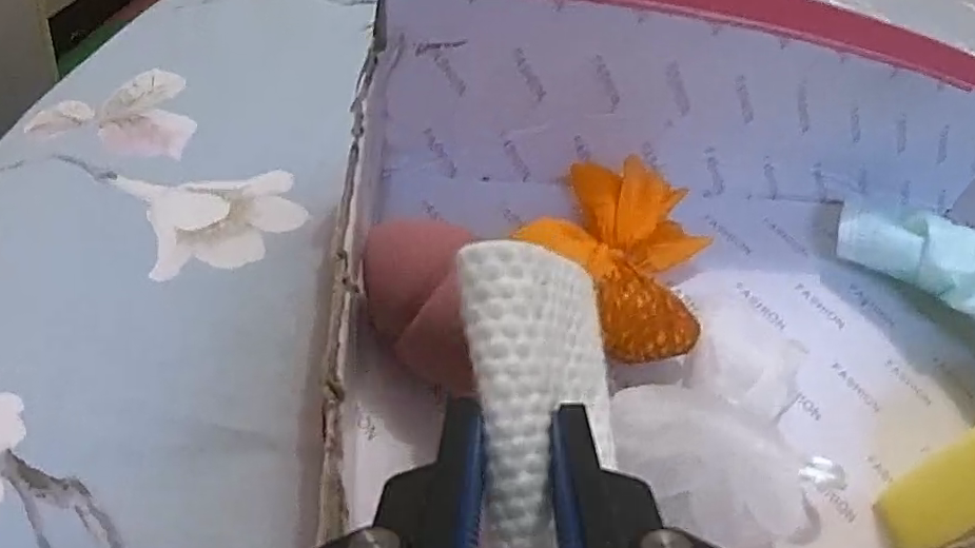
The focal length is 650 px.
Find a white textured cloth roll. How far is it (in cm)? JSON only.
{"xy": [530, 347], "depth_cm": 12.2}
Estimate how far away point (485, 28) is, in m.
0.19
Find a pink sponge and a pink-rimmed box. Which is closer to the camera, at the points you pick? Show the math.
Pink sponge: at (414, 294), depth: about 15.2 cm
Pink-rimmed box: at (704, 4), depth: about 18.6 cm
Compare the depths: 15.2 < 18.6
Closer: pink sponge
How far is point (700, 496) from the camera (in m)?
0.14
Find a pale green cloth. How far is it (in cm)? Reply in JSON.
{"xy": [968, 278], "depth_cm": 18.7}
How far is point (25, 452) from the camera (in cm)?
13.1
